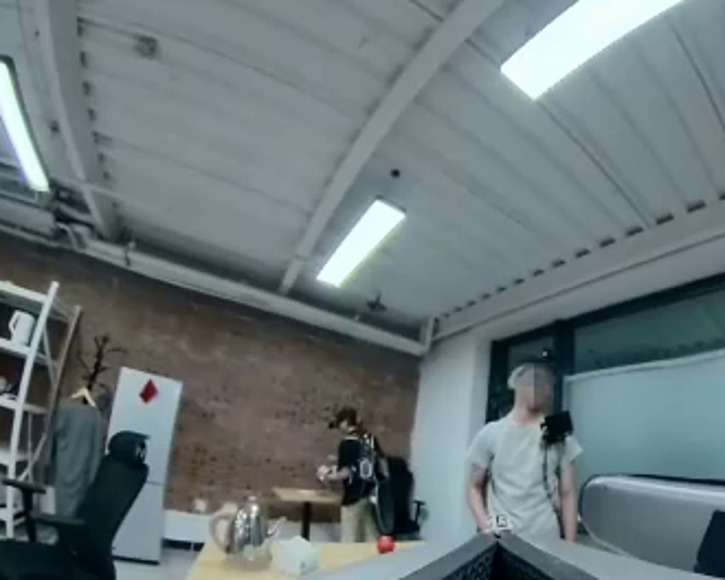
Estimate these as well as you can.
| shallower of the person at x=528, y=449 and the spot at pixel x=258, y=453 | person at x=528, y=449 |
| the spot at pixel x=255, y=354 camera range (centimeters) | 363 |
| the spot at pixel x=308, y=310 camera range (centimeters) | 363 |
